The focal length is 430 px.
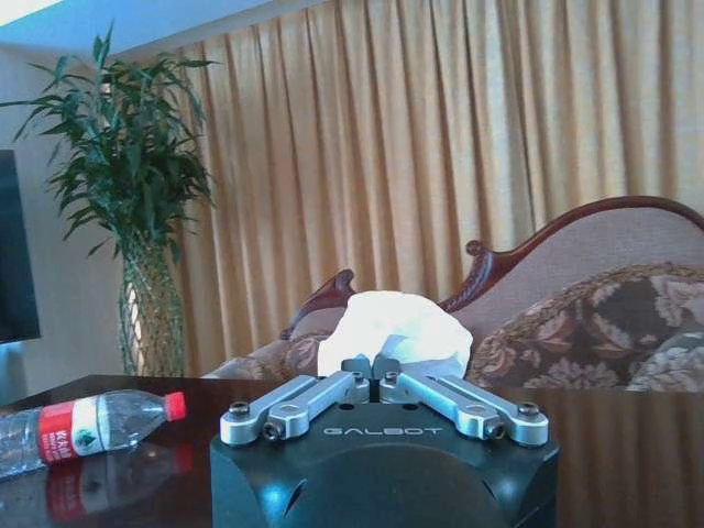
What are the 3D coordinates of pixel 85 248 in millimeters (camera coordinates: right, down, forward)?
(-1637, -111, 2665)

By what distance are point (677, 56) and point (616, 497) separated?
2.234 metres

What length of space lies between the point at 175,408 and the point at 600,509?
0.438m

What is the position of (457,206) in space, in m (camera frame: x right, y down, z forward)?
(0.556, -0.304, 2.194)

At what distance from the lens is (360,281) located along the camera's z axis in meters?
2.388

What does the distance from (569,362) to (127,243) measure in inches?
75.84

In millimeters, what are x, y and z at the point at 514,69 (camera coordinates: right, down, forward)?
(795, -938, 2046)

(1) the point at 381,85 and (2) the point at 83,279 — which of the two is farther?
(2) the point at 83,279

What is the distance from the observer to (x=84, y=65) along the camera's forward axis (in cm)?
261.3

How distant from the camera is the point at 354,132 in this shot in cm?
236.8

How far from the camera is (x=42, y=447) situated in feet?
1.472

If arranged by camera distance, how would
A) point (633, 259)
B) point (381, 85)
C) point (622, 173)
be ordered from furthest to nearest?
point (381, 85), point (622, 173), point (633, 259)

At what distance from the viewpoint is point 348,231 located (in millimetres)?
2400

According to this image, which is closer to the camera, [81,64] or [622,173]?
[622,173]

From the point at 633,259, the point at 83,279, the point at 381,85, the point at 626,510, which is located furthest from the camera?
the point at 83,279

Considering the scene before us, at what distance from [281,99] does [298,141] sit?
26.6 cm

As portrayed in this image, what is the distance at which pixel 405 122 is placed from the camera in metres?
2.241

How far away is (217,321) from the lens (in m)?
2.761

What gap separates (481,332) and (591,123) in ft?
3.816

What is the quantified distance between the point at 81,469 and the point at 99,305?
2.621 m

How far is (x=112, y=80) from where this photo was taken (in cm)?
206.0

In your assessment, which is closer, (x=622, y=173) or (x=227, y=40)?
(x=622, y=173)

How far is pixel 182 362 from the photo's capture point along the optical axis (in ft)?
7.310
